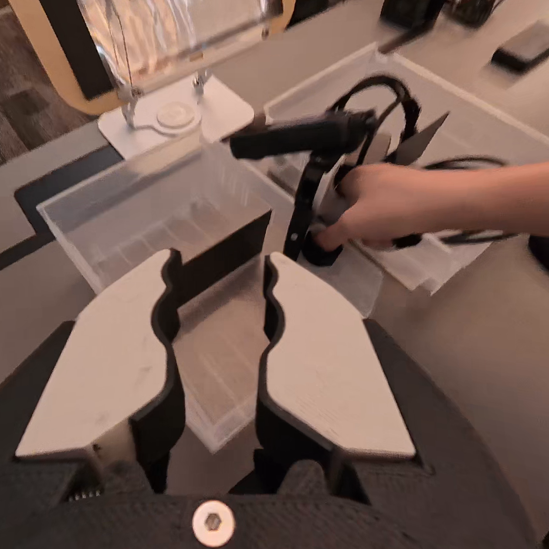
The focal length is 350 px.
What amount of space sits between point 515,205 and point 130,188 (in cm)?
36.2

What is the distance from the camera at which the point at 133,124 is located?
54.0 centimetres

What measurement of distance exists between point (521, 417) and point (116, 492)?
0.46 meters

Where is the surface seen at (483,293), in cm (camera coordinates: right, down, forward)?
(24.6, 2.5, 47.1)

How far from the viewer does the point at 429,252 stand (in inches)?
15.93

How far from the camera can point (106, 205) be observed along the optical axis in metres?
0.39

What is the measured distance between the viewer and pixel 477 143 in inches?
20.06

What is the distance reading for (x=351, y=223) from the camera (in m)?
0.31

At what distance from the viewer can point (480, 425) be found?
0.39m

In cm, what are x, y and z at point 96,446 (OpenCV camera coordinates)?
(-3.3, 3.1, 5.9)

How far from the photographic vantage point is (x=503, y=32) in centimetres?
75.6

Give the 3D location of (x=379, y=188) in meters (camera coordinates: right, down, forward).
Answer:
(0.082, -0.071, 0.308)

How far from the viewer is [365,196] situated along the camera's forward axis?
1.028 feet

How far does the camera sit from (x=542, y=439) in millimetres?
394
